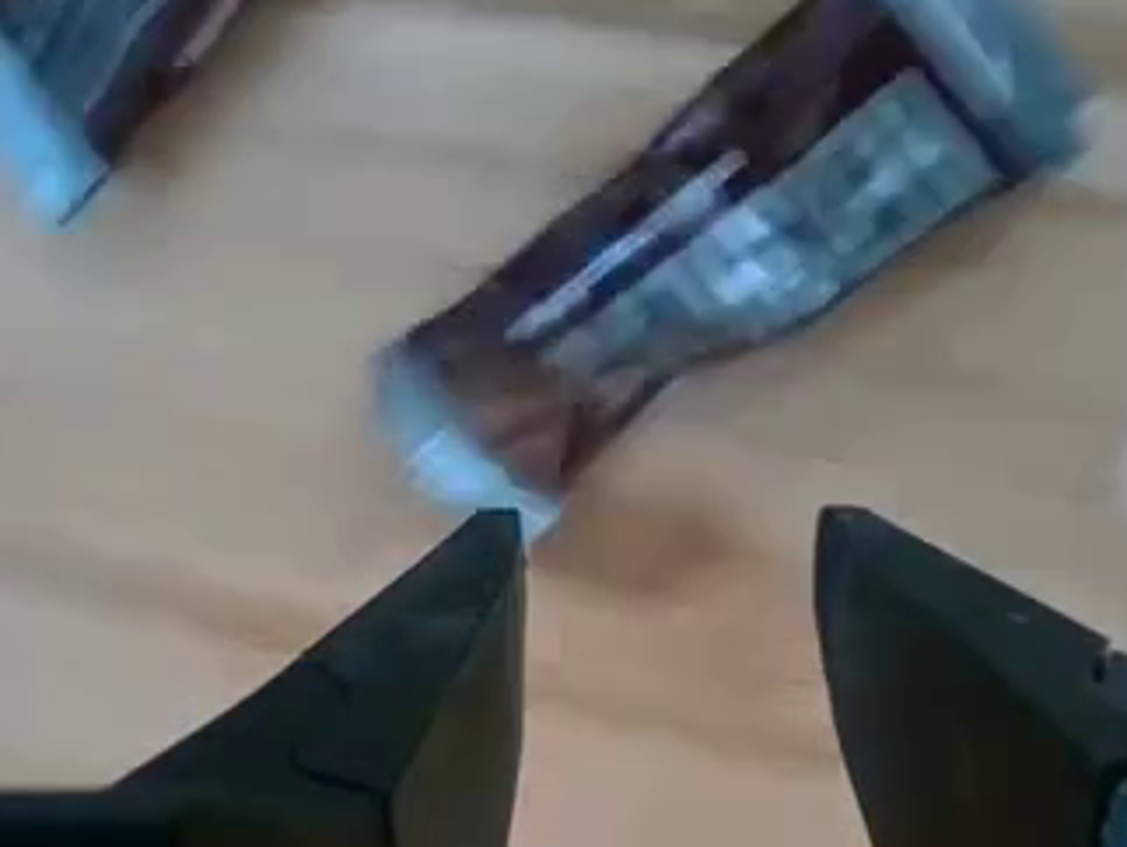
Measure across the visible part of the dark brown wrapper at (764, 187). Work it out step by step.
Physical size ≈ 8.6 cm
Edge pixels: (400, 442), (1031, 1)
Size in pixels = sqrt((1031 - 400)^2 + (442 - 1)^2) = 770 px
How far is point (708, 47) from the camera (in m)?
0.13
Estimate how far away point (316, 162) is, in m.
0.14
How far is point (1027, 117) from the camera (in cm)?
11.3
